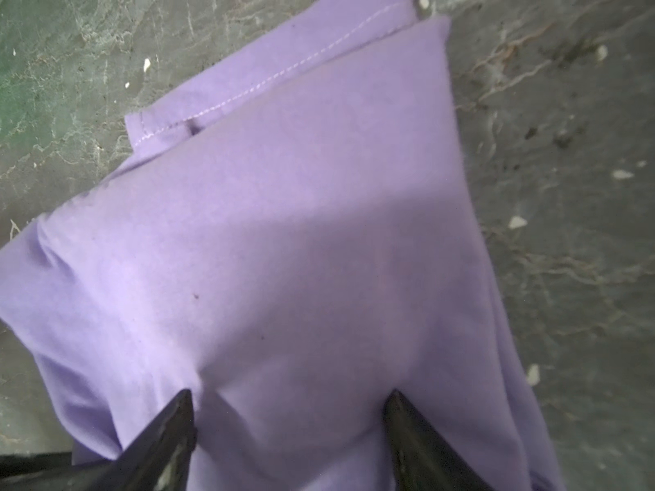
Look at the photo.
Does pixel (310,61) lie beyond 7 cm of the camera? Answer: yes
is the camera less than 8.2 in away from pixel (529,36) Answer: yes
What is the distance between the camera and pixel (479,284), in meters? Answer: Looks like 0.094 m.
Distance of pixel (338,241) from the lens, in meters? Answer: The depth is 0.096 m.
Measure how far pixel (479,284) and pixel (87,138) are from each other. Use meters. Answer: That's roughly 0.209 m.
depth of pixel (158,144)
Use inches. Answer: Roughly 4.8 in from the viewpoint.
